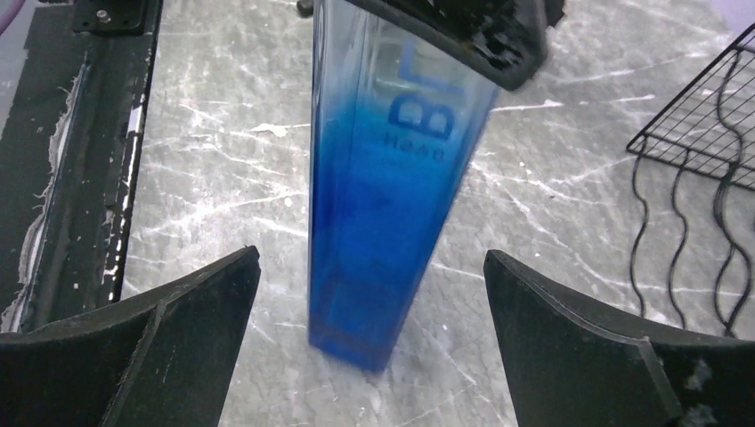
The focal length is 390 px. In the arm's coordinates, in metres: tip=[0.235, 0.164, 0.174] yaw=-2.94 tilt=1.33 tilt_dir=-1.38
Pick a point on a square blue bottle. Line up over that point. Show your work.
Square blue bottle: pixel (401, 102)
Where the gripper would land: (365, 302)
Offset right in the image ≈ 0.009 m
Offset up in the image ≈ 0.044 m
Image right, in the arm's axes = (cos(yaw), sin(yaw)) = (cos(-2.94), sin(-2.94)) = (-0.980, -0.200)
Image up, in the arm's axes = (-sin(yaw), cos(yaw)) = (0.200, -0.980)
Move = offset right * image right + offset up * image up = 0.009 * (-0.980, -0.200) + 0.044 * (0.200, -0.980) = (0.000, -0.045) m
New position = tip + move = (0.235, 0.164) + (0.000, -0.045) = (0.235, 0.119) m
Length of the move = sqrt(0.000^2 + (-0.045)^2) = 0.045 m
Lined up before moving (within 0.02 m)? 0.045 >= 0.02, so no
